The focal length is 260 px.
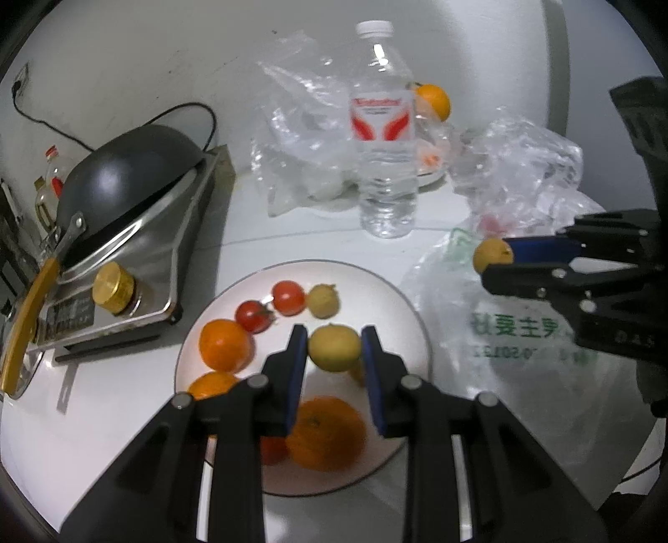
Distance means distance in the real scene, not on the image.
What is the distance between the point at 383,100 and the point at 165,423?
240mm

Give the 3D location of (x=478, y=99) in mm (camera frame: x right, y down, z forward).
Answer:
(380, -444, 474)

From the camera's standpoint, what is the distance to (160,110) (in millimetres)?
368

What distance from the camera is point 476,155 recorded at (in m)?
0.256

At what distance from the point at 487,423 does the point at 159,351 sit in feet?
0.864

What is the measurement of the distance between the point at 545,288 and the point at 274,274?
0.195 metres

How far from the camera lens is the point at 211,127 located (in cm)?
43.1

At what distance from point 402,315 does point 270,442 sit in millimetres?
117

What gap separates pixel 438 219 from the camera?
11.46 inches

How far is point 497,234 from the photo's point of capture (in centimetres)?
21.3

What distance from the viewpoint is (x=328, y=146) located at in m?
0.246

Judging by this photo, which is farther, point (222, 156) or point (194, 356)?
point (222, 156)

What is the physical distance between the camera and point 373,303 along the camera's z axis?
0.188 meters

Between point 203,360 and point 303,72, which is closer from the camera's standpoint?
point 203,360

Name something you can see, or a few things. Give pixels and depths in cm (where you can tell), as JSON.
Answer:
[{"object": "water bottle", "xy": [384, 138]}, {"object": "white plate", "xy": [401, 300], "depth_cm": 17.2}, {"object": "small yellow-green fruit", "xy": [334, 348], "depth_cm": 10.7}, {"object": "metal stove", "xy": [161, 242], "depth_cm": 19.4}]

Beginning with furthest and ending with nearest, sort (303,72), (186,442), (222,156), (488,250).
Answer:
1. (222,156)
2. (303,72)
3. (488,250)
4. (186,442)

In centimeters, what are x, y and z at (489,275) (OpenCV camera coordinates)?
(8.6, 0.3, 12.0)

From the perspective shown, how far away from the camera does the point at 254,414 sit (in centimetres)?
6.6
